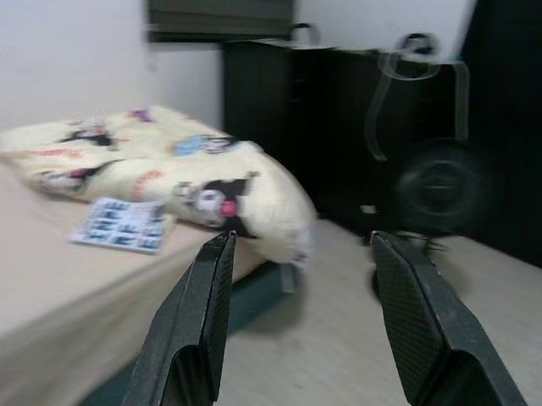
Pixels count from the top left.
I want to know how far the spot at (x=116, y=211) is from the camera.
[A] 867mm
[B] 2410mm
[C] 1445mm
A
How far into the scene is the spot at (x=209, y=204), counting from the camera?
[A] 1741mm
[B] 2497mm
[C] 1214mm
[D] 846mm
D
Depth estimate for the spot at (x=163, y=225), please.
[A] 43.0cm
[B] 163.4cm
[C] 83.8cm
C
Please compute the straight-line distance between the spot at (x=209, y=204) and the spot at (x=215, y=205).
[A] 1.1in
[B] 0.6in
B
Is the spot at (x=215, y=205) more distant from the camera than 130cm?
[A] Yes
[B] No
B
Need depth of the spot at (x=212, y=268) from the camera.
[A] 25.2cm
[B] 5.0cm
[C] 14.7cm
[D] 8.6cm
D
